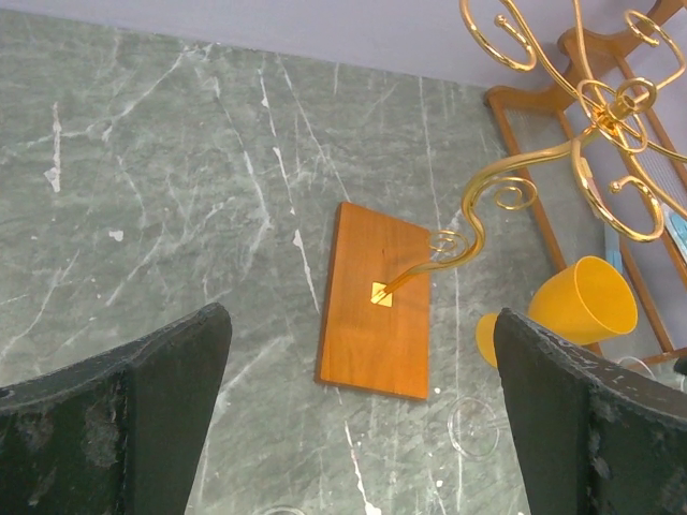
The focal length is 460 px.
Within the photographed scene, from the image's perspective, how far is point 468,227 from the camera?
638 mm

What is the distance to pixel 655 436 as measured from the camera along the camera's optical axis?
0.059 m

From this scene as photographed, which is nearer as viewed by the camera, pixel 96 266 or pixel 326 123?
pixel 96 266

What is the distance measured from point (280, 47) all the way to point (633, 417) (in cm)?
66.2

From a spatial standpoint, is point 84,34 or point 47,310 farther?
point 84,34

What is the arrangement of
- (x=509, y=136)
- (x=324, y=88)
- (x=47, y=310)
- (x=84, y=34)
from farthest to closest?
(x=509, y=136)
(x=324, y=88)
(x=84, y=34)
(x=47, y=310)

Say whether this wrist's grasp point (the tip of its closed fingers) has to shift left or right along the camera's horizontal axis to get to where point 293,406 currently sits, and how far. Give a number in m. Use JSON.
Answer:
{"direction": "left", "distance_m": 0.052}

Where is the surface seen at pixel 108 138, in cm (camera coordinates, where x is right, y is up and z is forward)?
(-23.7, 12.0, 48.7)

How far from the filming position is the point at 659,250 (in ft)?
2.302

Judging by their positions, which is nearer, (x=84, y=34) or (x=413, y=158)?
(x=84, y=34)

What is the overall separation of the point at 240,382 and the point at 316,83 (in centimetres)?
41.6

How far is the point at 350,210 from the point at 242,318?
0.177 metres

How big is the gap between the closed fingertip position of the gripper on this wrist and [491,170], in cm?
21.5

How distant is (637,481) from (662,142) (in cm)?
78.0

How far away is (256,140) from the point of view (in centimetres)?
56.0

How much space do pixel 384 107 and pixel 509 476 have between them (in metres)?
0.511

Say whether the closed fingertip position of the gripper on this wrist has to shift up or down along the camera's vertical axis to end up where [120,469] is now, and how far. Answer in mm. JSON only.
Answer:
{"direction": "down", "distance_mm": 22}

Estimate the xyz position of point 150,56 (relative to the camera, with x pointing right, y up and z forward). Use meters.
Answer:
(-0.222, 0.233, 0.553)

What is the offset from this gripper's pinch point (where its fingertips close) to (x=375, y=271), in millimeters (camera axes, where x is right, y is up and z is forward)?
(31, 2, 370)

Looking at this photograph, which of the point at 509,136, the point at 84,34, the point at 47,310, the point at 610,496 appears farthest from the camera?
the point at 509,136

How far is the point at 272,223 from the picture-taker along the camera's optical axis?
519 mm

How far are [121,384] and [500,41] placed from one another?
0.777 m

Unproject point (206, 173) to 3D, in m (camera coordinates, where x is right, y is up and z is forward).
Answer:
(-0.147, 0.091, 0.515)

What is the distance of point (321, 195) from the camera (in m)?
0.563

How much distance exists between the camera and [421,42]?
0.686m

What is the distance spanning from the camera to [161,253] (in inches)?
17.99

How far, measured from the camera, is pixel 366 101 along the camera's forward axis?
0.667 m
